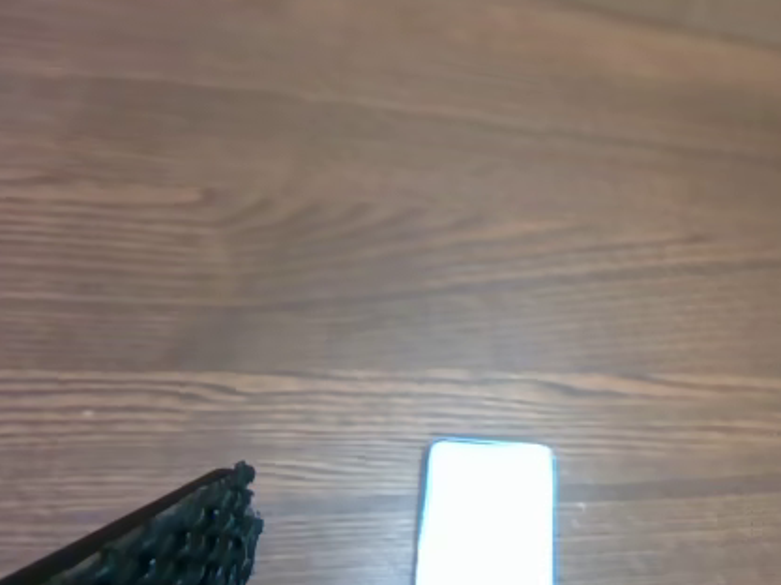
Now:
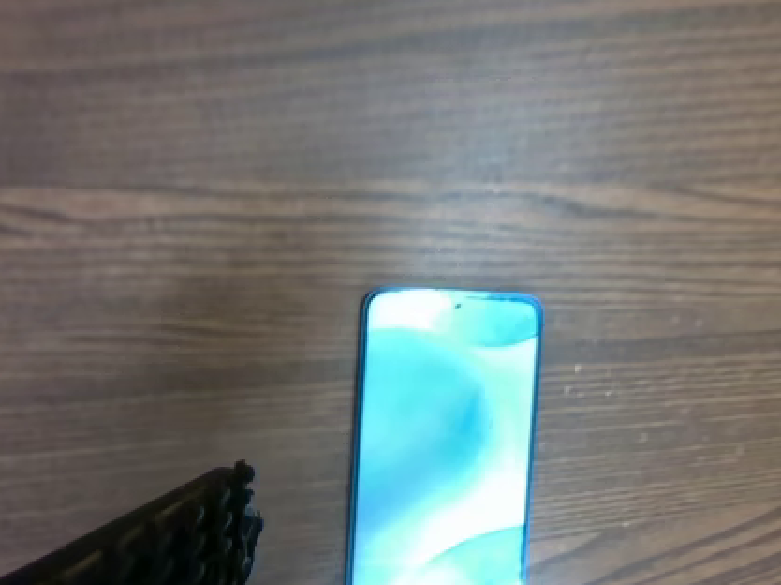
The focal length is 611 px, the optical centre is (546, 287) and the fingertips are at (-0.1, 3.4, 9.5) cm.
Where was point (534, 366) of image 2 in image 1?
[551, 499]
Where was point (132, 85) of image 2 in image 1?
[289, 313]
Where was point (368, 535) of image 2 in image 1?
out of view
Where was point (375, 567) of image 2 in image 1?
out of view
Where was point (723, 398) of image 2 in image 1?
[697, 532]
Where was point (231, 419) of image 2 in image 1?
[326, 538]
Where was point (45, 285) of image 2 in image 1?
[215, 435]
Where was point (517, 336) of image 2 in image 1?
[537, 474]
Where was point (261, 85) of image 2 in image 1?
[367, 313]
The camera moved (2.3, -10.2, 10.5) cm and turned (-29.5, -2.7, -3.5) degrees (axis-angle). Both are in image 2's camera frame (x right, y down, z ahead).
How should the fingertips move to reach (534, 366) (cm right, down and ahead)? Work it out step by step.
In image 1: (551, 499)
Lens distortion: small
Without the rotation = (551, 499) rotated by (29.5, 2.7, 3.5) degrees = (577, 176)
Shift in y = 176 - 366 = -190 px
Pixels from centre = 176 - 287 = -111 px
Depth = (focal length * move down - pixels from centre * move ahead) / shift = (611 * (-10.2) - (-111) * 10.5) / (-190) = (-6232.2 - (-1165.5)) / (-190) = -5066.7 / (-190) = 26.7 cm
Right of the camera = (x - centre x) * depth / focal length = (534 - 546) * 26.7 / 611 = -0.5 cm
Down from the camera = (y - centre y) * depth / focal length = (366 - 287) * 26.7 / 611 = 3.5 cm
From the fingertips = (right, down, depth) - fingertips = (-0.5, 3.5, 26.7) - (-0.1, 3.4, 9.5) = (-0.4, 0.1, 17.2) cm
Is that point where the fingertips would close? no
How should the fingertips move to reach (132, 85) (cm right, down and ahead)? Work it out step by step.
In image 1: (289, 313)
Lens distortion: small
Without the rotation = (289, 313) rotated by (29.5, 2.7, 3.5) degrees = (302, -40)
Shift in x = 302 - 132 = 170 px
Pixels from centre = 302 - 546 = -244 px
Depth = (focal length * move right - pixels from centre * move ahead) / shift = (611 * 2.3 - (-244) * 10.5) / 170 = (1405.3 - (-2562)) / 170 = 3967.3 / 170 = 23.3 cm
Right of the camera: about -16.0 cm
Down from the camera: about -7.9 cm
From the fingertips = (right, down, depth) - fingertips = (-16.0, -7.9, 23.3) - (-0.1, 3.4, 9.5) = (-15.9, -11.3, 13.8) cm
Is that point where the fingertips would close? no
